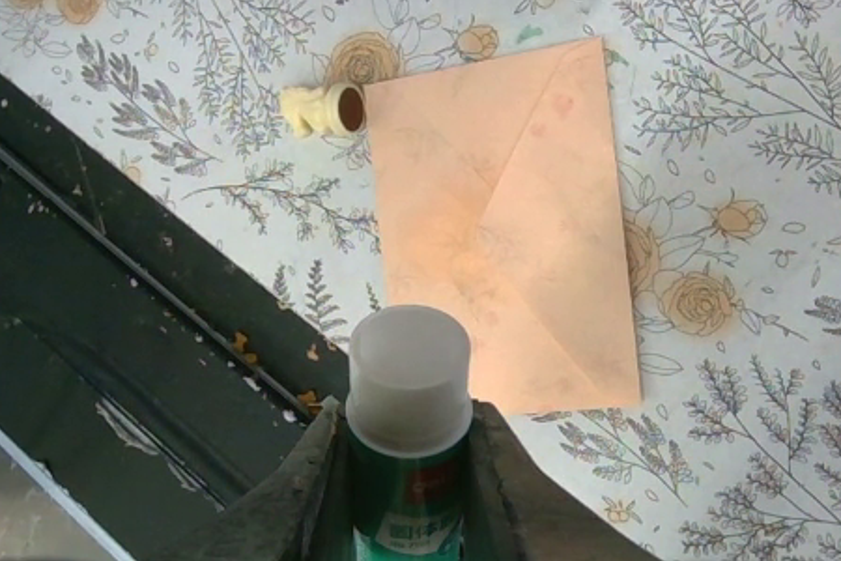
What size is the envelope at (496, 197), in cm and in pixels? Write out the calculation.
True span ≈ 16.0 cm
Opposite edges: (481, 61), (521, 412)
Span in pixels = √((521 − 481)² + (412 − 61)²) = 353 px
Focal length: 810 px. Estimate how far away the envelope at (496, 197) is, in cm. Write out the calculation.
Distance from the camera = focal length × true span ÷ span in pixels = 810 × 16.0 ÷ 353 = 36.7 cm
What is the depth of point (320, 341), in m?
0.40
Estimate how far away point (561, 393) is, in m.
0.36
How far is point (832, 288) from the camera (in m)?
0.33
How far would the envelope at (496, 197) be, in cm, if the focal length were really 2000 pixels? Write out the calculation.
Distance from the camera = focal length × true span ÷ span in pixels = 2000 × 16.0 ÷ 353 = 90.7 cm
